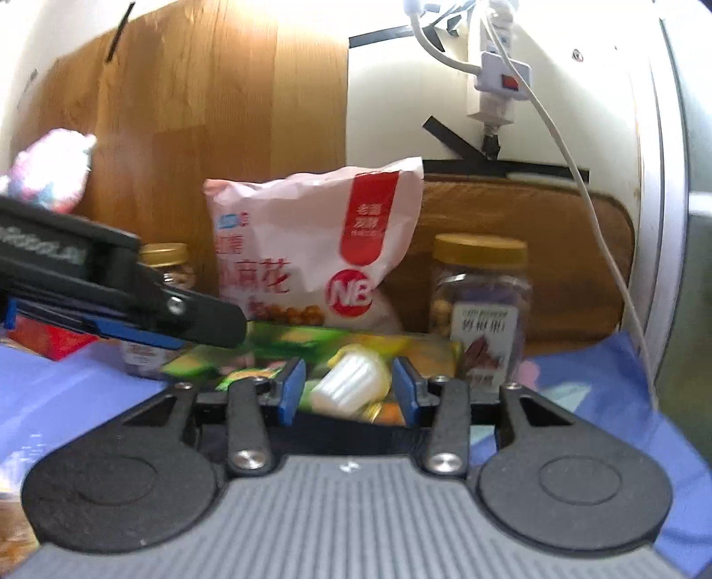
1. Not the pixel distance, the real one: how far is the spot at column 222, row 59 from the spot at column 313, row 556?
45.4 centimetres.
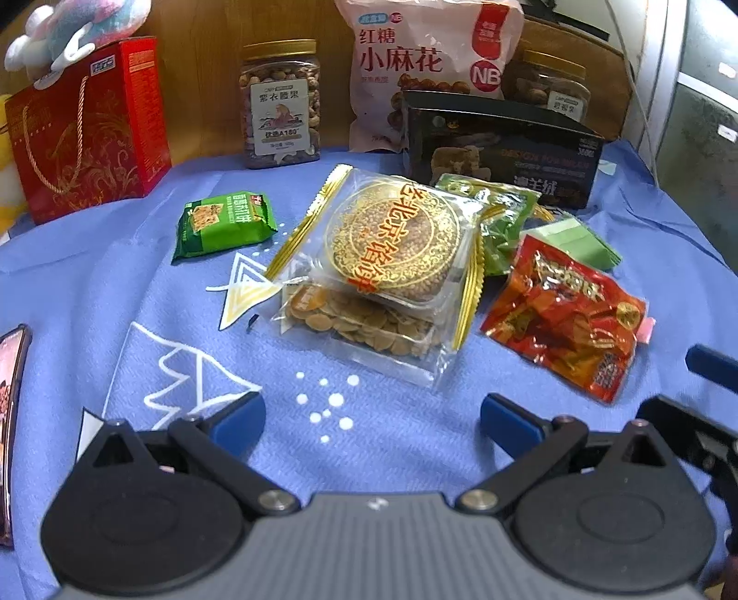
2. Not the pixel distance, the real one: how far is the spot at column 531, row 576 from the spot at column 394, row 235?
15.3 centimetres.
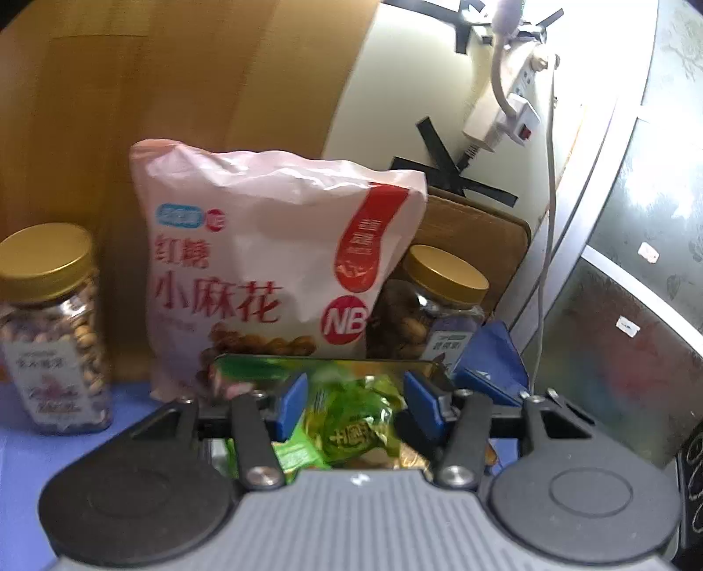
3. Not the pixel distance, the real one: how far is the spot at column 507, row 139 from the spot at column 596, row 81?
27.6 centimetres.
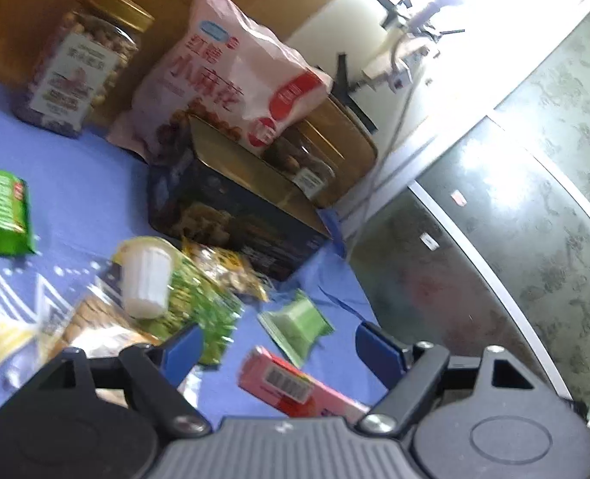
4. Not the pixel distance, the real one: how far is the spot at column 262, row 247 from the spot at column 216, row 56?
22.6 centimetres.
